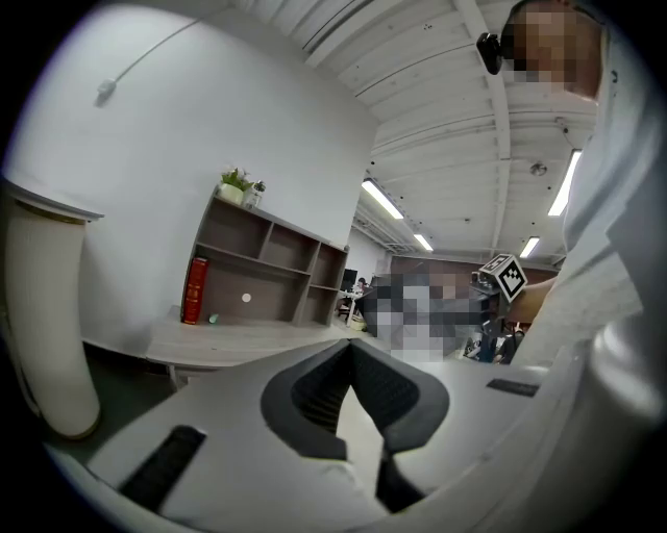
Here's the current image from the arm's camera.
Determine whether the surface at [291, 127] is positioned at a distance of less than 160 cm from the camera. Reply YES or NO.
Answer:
YES.
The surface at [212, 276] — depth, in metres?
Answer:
0.665 m.
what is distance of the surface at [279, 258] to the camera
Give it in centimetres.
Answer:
92.8 cm.
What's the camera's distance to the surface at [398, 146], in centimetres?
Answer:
177.9 cm.
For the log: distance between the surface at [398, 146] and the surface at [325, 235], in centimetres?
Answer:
178.4 cm.
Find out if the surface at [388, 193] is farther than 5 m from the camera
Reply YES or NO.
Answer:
NO.
